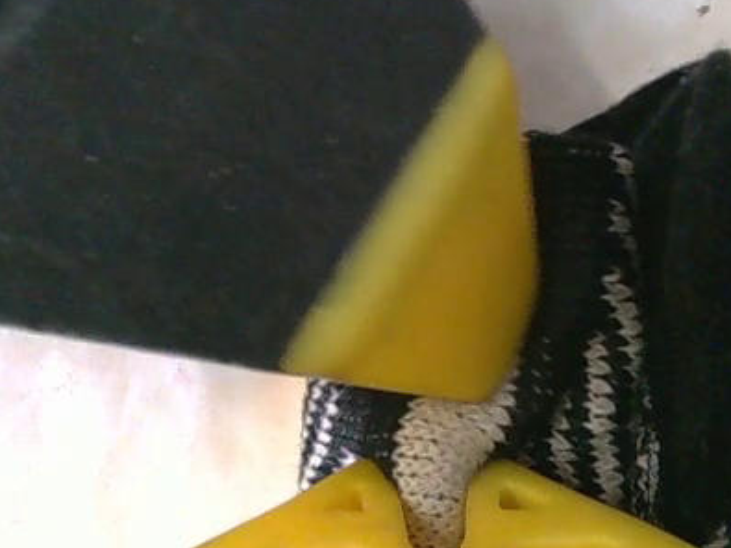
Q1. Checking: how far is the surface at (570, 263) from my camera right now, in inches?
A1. 3.6

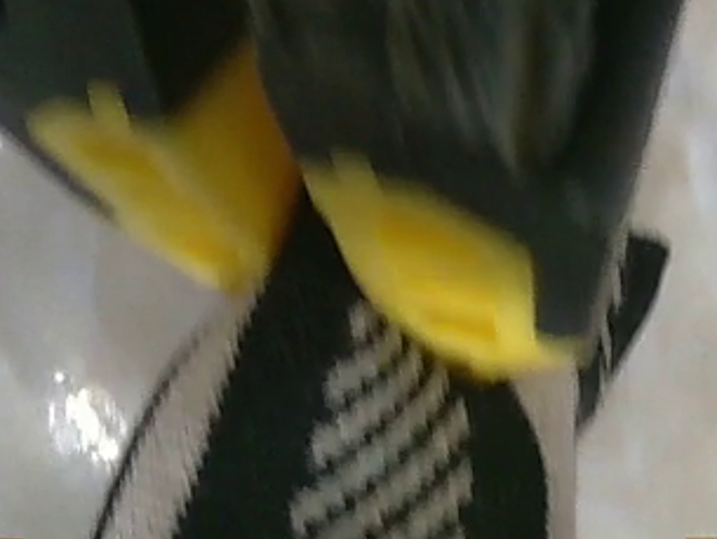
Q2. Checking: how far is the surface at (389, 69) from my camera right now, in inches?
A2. 2.1

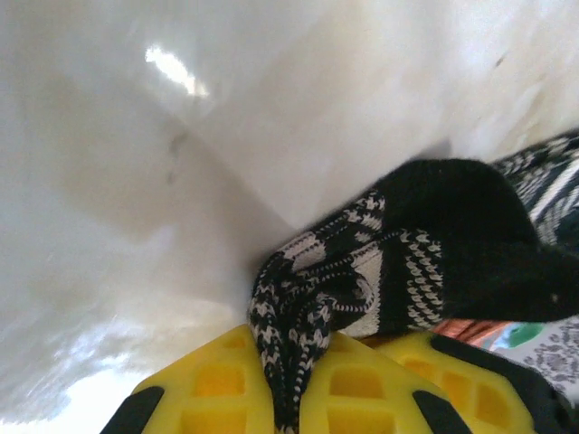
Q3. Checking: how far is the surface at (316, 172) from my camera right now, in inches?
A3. 2.9

